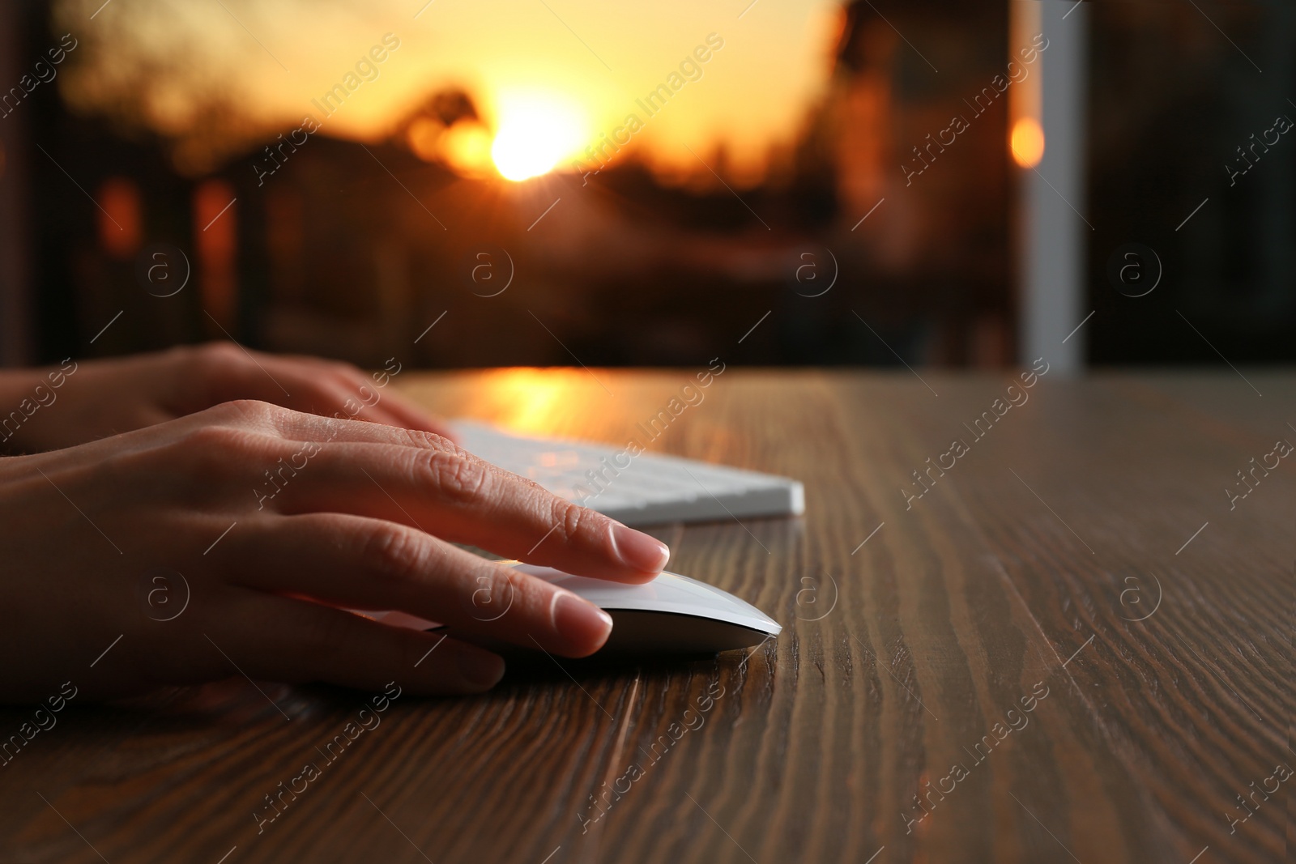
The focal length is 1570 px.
### Who is nearer to the camera, the white keyboard at pixel [634, 478] or the white computer mouse at pixel [654, 613]?
the white computer mouse

### Work out how far the white computer mouse at pixel [654, 613] is from the white keyboard at pixel [634, 478]. Round it.
7 inches

### Can you estimate how far the point at [105, 495] is from the point at [317, 542]? Round it.
2 inches

### At what distance from the camera does the point at [206, 566] appear? Round it.
13 inches

### Tell me how far into the scene the point at [78, 549] sits, measured from the camera. Round it.
12 inches

### the depth at the point at [317, 542]? Round it.
12 inches

### Could you work out the distance between the point at [206, 566] and the point at [78, 549]? Round it.
1 inch

### What's the distance to the point at [105, 495] from the camera position? Round it.
13 inches

